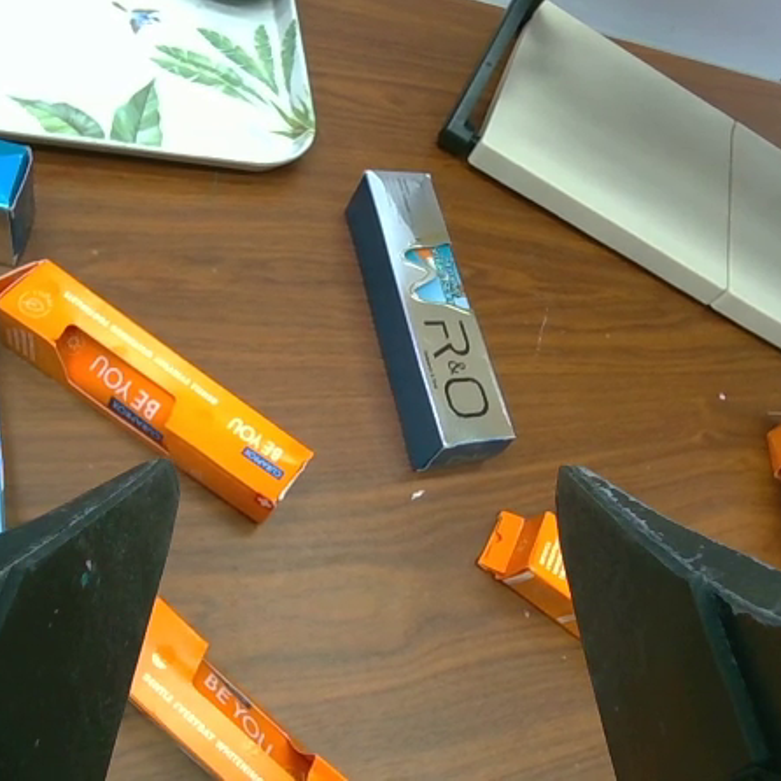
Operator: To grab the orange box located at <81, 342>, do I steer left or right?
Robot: Left.
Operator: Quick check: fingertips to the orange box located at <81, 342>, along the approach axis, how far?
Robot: 14.3 centimeters.
